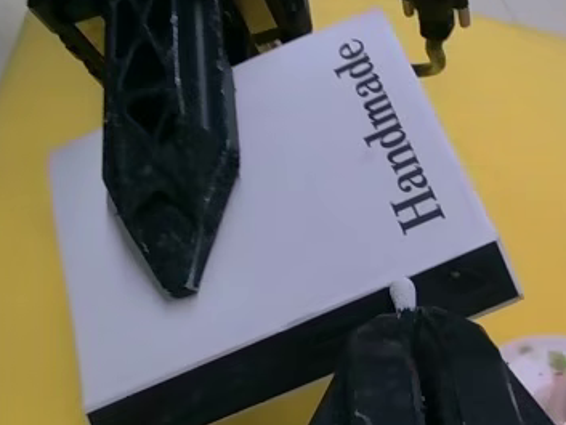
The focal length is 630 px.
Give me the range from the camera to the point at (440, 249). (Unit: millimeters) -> Around 113 millimeters
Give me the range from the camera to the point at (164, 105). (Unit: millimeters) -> Around 131 millimeters
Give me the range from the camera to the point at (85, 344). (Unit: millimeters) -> Around 121 millimeters
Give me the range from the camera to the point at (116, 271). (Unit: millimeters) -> Around 126 millimeters
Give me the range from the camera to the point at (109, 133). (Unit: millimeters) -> Around 132 millimeters
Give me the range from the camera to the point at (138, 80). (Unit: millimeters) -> Around 137 millimeters
